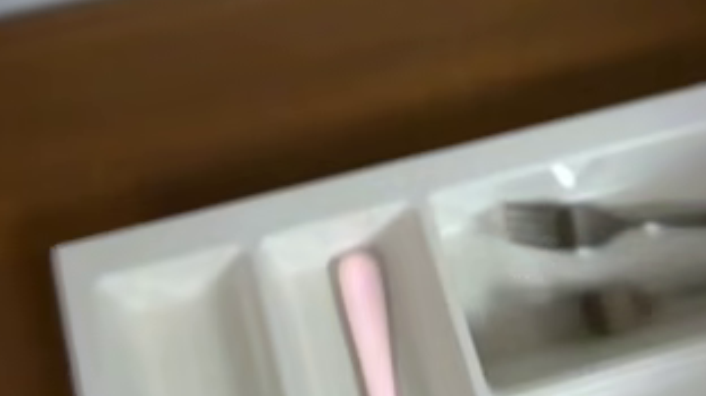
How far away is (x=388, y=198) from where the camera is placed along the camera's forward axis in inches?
13.86

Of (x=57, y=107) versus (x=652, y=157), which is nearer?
(x=652, y=157)

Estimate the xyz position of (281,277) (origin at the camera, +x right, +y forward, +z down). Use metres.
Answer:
(-0.038, 0.377, 0.041)

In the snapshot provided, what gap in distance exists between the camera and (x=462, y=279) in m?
0.38

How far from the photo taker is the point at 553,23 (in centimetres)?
43.7

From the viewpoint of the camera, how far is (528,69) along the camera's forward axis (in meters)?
0.43

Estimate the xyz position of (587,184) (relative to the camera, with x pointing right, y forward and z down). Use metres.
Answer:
(0.119, 0.389, -0.007)

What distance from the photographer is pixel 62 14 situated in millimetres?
429

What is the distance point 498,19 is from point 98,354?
289mm

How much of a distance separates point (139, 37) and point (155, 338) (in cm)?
17.8

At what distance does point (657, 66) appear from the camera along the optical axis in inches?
16.98

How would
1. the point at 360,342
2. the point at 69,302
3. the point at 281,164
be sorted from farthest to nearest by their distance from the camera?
the point at 281,164, the point at 360,342, the point at 69,302

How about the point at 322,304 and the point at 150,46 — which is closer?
the point at 322,304

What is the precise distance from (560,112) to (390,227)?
0.419 feet

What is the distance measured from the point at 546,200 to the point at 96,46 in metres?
0.27

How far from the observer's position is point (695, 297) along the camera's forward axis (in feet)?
1.26

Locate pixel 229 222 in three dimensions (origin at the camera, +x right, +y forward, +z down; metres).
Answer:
(-0.059, 0.347, 0.012)

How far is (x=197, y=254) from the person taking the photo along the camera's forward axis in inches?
13.50

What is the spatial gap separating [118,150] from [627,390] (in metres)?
0.30

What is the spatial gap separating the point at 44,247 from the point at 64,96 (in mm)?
90

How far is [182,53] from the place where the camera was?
0.42 m

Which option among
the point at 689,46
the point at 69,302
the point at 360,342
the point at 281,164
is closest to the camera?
the point at 69,302

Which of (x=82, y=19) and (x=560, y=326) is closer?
(x=560, y=326)
